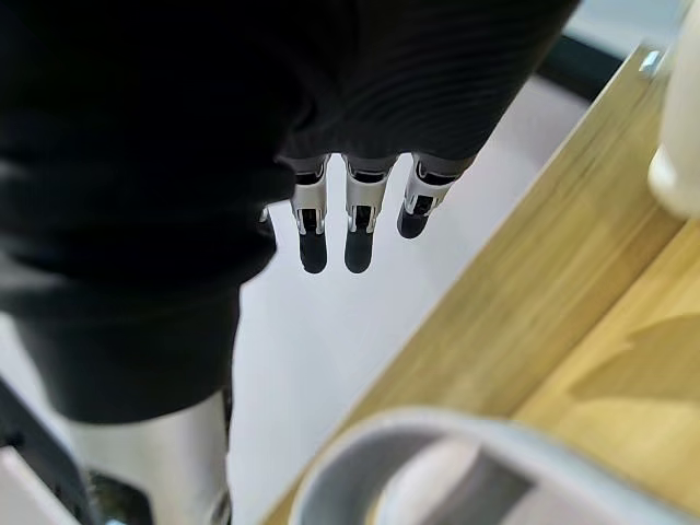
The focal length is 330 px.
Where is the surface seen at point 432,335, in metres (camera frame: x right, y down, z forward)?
(0.056, 0.036, 0.200)

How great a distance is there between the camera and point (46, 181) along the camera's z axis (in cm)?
3.9

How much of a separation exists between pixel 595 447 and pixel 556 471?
0.02 metres

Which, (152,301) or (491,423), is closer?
(152,301)

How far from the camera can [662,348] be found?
0.11 m

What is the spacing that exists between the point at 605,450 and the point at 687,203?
9.9 cm

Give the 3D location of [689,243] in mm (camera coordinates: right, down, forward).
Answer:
(143, -14, 133)

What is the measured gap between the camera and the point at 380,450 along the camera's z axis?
147mm

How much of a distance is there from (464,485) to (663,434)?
0.08 meters

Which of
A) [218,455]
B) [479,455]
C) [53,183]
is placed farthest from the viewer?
[479,455]

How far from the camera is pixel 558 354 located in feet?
0.57

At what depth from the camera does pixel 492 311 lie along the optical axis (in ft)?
0.62

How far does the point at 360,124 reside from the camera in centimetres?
6.3

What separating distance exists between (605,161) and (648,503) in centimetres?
16.4

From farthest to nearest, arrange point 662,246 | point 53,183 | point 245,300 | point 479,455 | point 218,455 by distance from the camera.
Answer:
1. point 245,300
2. point 662,246
3. point 479,455
4. point 218,455
5. point 53,183

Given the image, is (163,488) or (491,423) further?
(491,423)

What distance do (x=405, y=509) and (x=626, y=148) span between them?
0.21 meters

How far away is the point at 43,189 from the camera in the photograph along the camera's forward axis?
0.128 ft

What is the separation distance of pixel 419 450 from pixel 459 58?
136mm

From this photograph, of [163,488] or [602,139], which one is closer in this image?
[163,488]

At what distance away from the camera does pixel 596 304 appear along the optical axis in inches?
6.63

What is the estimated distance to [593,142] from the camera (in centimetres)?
17.6

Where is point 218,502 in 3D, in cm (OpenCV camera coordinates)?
(-2.3, 4.2, 6.1)
